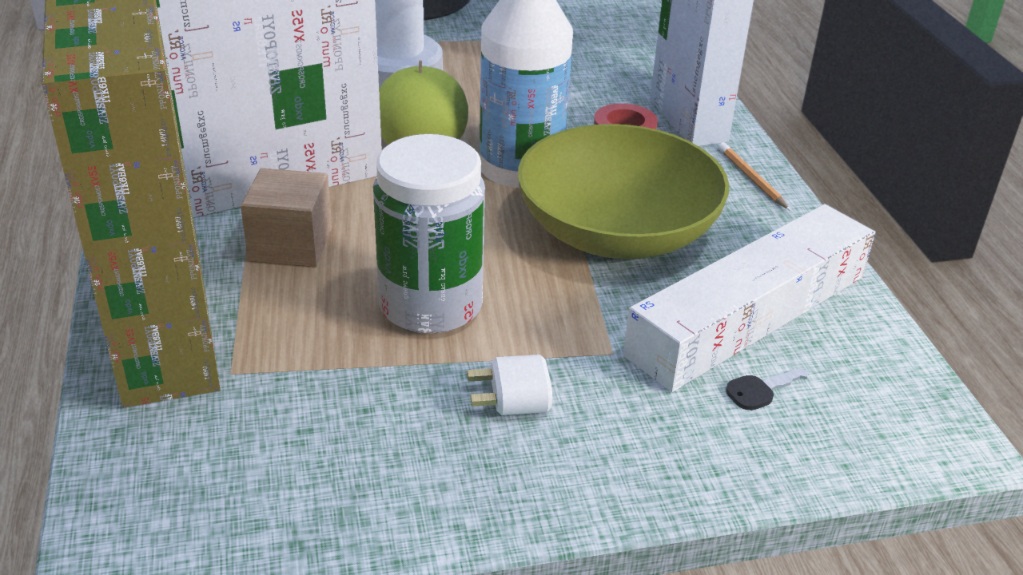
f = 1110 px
Range to the bowl located at (622, 189), in millimeters? A rough figure will do.
=> 864 mm
How much more distant than the box located at (745, 295) is the pencil located at (753, 175), in millimeters? A rough figure will do.
=> 183 mm
Next: depth of the surface at (754, 10) minus depth of the surface at (333, 14). In millimeters, please. A rough figure will do.
=> 2303 mm
Which of the surface at (53, 212) or the surface at (850, 517) is the shorter distance from the camera?
=> The surface at (850, 517)
The surface at (67, 21) and the surface at (810, 35): how much farther off is the second one, in millimeters? A rough figure will do.
=> 2382 mm
depth of the surface at (402, 33)
In millimeters, please. A rough figure will do.
=> 951 mm
What's the distance between the pencil located at (753, 175) and the box located at (745, 295), in millimeters? A rough figure will do.
=> 211 mm
